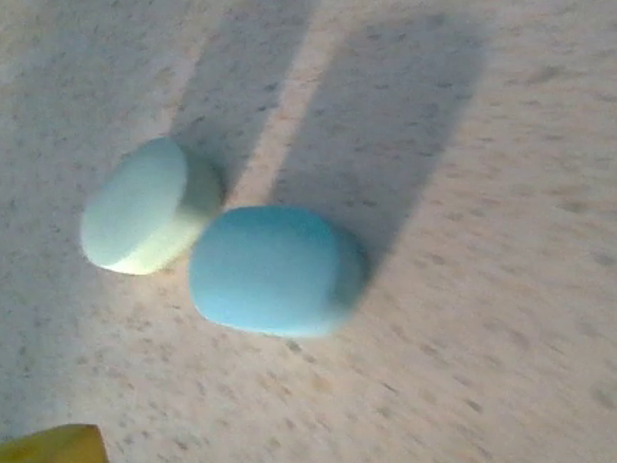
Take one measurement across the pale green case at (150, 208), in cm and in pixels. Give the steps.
Actual size ≈ 5.7 cm
Edges: (102, 267), (197, 153)
Size in pixels = √((197 - 102)² + (267 - 153)²) = 148 px
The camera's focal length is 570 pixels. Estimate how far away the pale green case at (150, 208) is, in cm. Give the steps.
Distance from the camera = focal length × actual size / size in pixels = 570 × 5.7 / 148 = 22.0 cm
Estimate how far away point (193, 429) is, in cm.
20.5
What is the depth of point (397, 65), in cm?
20.2
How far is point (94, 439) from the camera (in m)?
0.091
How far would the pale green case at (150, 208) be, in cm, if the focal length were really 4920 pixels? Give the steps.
Distance from the camera = focal length × actual size / size in pixels = 4920 × 5.7 / 148 = 189.5 cm
